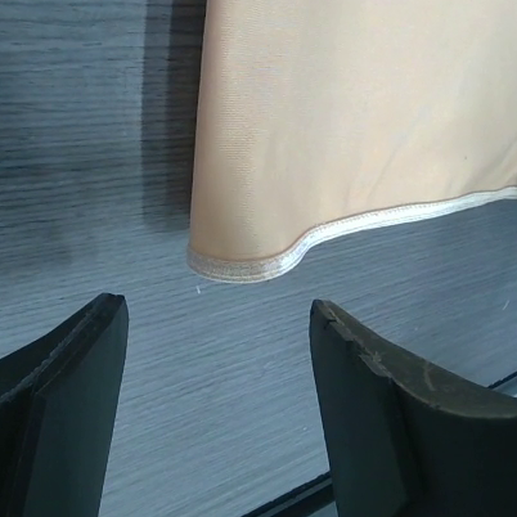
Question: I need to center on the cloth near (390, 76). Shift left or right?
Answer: right

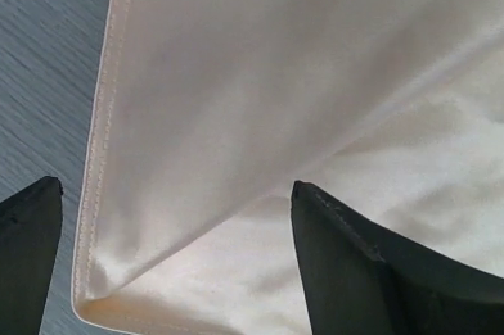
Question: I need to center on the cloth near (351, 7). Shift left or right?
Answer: right

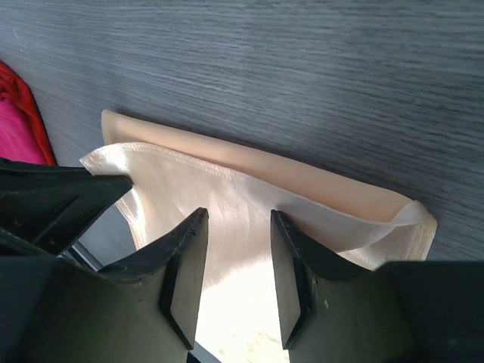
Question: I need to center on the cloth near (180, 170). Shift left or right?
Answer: left

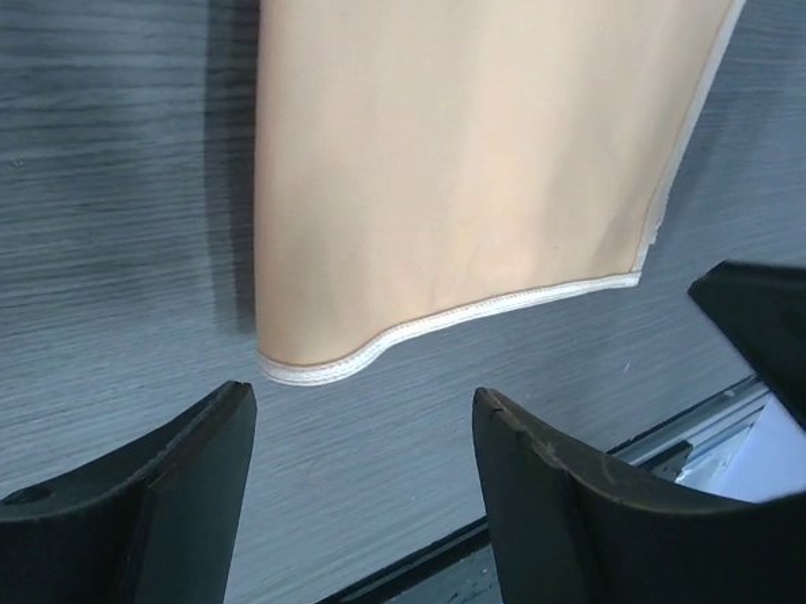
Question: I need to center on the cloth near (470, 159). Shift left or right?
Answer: right

